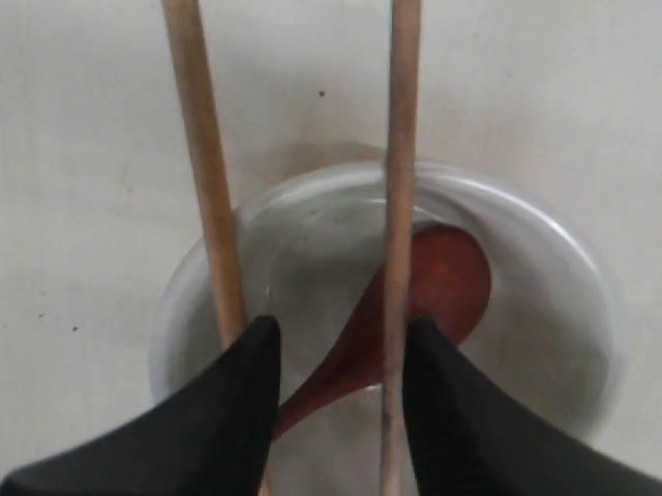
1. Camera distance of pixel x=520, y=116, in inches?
I'd say 6.5 in.
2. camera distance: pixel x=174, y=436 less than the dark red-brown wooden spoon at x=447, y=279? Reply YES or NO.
YES.
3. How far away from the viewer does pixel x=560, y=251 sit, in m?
Looks like 0.128 m.
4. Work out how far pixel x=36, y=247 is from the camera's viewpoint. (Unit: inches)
Looks like 7.0 in.
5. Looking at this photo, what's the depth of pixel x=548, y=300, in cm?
Depth: 15.3 cm.
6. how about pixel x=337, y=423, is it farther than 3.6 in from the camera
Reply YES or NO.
YES.
